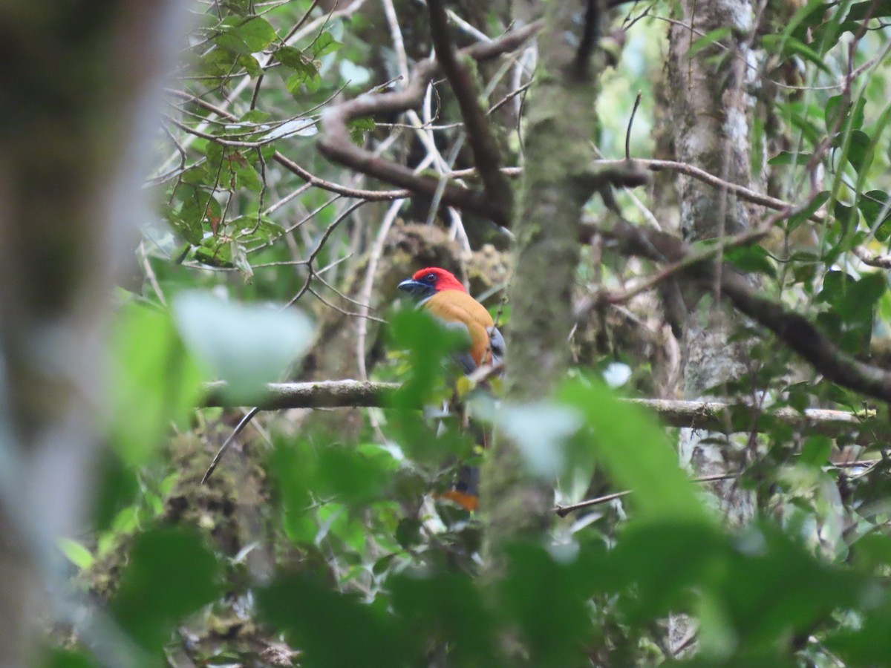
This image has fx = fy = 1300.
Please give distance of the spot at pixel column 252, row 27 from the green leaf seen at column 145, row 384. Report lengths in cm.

~44.6 centimetres

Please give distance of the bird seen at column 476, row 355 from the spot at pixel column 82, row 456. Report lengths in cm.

~91.3 centimetres

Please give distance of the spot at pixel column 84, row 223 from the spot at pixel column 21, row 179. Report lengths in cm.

~3.3 centimetres

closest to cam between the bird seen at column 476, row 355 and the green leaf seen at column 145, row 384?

the green leaf

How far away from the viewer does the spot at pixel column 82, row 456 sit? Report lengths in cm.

~58.5 centimetres

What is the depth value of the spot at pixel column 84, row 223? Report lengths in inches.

~23.0 inches

